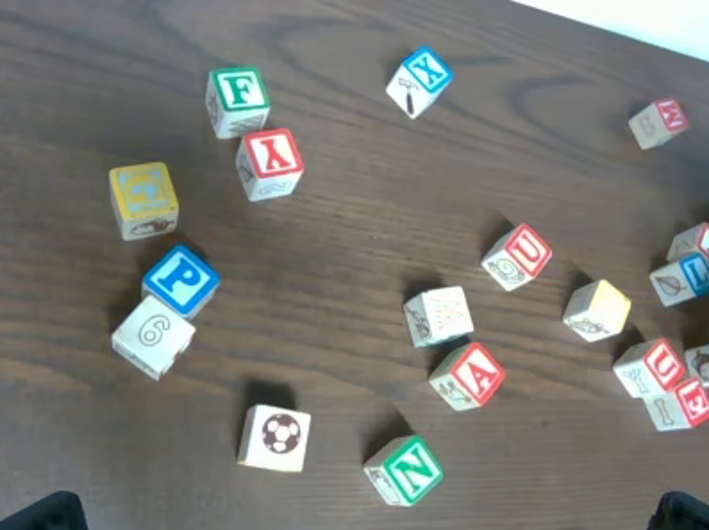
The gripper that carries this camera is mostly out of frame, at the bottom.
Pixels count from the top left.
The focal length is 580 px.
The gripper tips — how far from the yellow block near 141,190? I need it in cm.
26.8 centimeters
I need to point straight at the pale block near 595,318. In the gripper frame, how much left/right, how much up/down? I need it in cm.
16.3 centimeters to the right and 10.5 centimeters down
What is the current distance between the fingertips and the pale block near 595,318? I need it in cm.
35.4 centimeters
